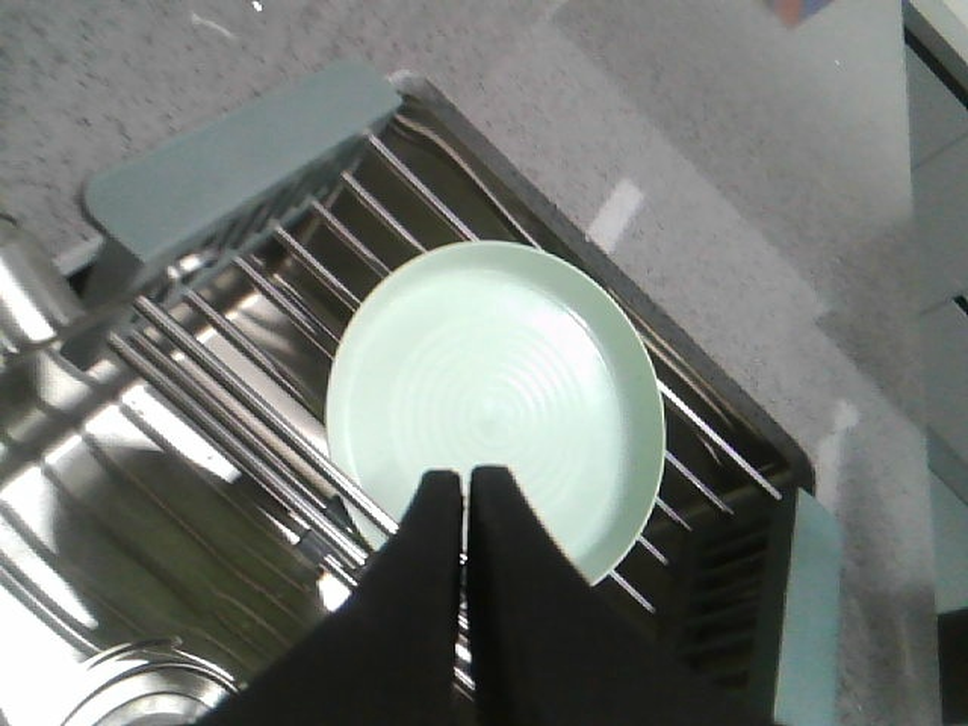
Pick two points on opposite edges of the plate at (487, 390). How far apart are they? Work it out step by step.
True size ≈ 17.9 cm
Opposite edges: (341, 343), (663, 448)
Apparent size = √((663 − 341)² + (448 − 343)²) = 339 px
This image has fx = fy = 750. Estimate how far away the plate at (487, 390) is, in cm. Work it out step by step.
Depth = focal length × true size ÷ apparent size = 750 × 17.9 ÷ 339 = 39.6 cm
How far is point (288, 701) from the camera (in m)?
0.061
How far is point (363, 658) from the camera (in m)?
0.068
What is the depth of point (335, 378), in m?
0.349
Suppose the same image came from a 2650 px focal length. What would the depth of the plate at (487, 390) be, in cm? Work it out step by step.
Depth = focal length × true size ÷ apparent size = 2650 × 17.9 ÷ 339 = 139.9 cm
